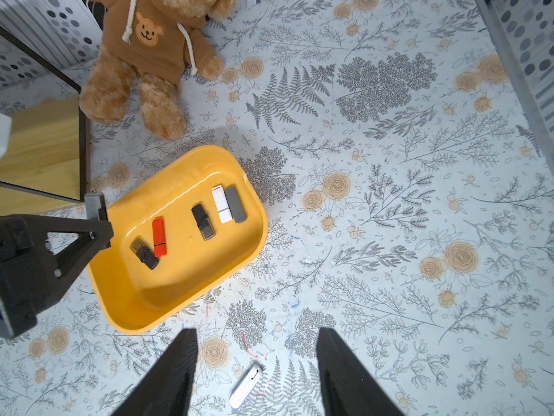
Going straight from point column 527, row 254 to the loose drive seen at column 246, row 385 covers 40.2 cm.
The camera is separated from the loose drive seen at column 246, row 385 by 31.4 cm.
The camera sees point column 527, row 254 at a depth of 33.1 cm.
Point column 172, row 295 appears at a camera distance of 34.4 cm.
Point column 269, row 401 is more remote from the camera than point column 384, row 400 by 25.4 cm.
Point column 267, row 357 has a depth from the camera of 32.6 cm.
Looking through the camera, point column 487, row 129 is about 36.0 cm away.
